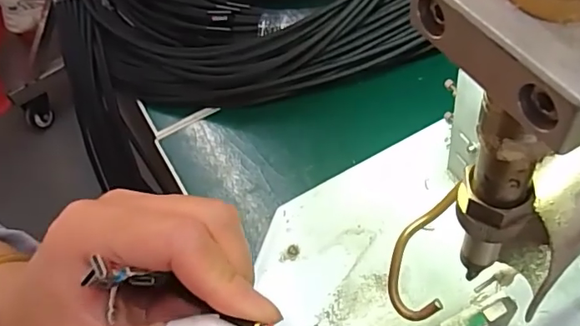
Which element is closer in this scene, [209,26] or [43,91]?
[209,26]

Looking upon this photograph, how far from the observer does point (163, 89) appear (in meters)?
0.384

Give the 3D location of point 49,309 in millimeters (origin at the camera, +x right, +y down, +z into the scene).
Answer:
(-79, 49, 184)

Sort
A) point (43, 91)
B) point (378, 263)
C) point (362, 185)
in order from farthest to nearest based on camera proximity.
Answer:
point (43, 91) > point (362, 185) > point (378, 263)

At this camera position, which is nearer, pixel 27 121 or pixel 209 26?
pixel 209 26

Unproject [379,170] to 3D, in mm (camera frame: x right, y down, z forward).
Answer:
(56, 4, 308)

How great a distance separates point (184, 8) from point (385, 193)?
212 mm

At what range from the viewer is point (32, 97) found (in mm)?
1429

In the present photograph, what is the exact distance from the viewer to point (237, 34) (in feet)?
1.231

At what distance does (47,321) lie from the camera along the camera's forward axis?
0.184 m

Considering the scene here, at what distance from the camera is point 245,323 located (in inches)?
6.80

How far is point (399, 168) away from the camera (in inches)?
12.04

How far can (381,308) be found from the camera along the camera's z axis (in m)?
0.260

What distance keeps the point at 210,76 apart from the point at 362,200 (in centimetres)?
14.3

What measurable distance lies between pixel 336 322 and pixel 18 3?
57.57 inches

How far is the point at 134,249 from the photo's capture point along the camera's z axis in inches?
6.92

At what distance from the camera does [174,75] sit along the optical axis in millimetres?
378

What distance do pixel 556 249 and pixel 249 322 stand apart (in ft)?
0.331

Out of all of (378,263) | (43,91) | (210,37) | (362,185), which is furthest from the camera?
(43,91)

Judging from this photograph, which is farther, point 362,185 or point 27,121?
point 27,121

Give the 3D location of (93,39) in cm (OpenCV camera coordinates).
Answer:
(-14.2, -9.2, 40.3)

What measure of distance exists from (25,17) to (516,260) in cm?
155.2
